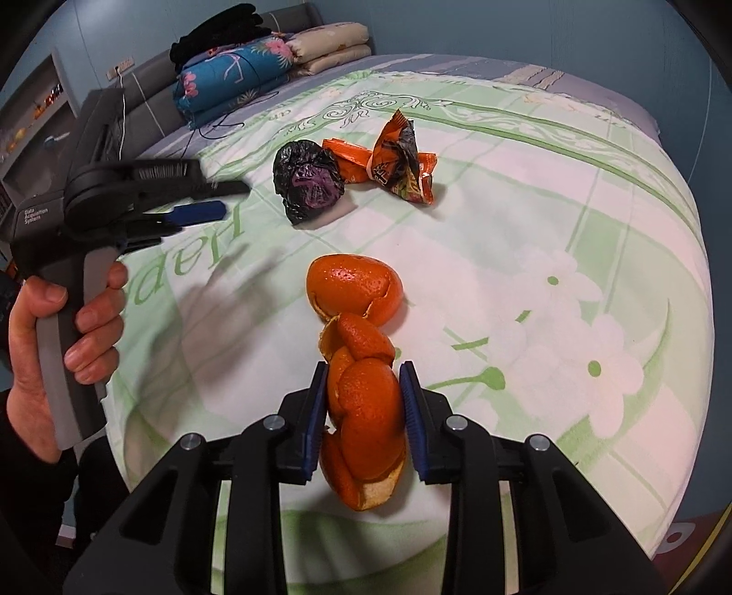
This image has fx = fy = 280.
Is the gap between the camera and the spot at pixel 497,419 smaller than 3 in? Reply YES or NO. NO
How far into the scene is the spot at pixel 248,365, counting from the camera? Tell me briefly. Looks like 6.6 in.
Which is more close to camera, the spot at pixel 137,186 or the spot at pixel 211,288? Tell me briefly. The spot at pixel 137,186 sits closer.
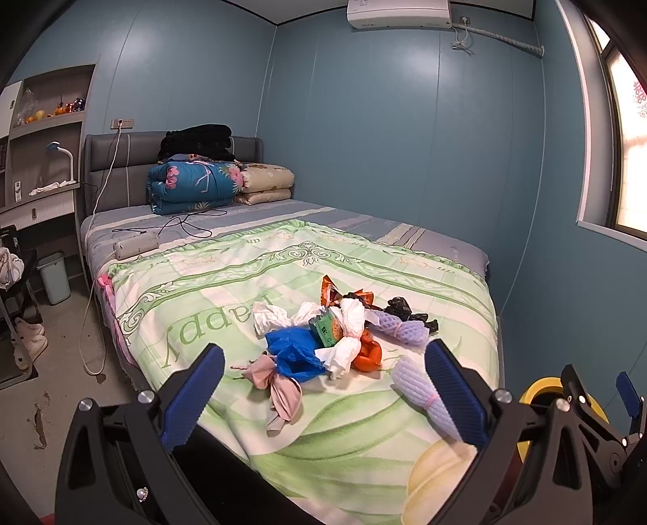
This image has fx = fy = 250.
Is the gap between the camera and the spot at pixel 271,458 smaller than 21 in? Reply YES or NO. YES
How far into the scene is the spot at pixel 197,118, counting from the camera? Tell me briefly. Looks like 69.2 in.
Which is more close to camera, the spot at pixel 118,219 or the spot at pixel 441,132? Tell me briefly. The spot at pixel 118,219 sits closer.
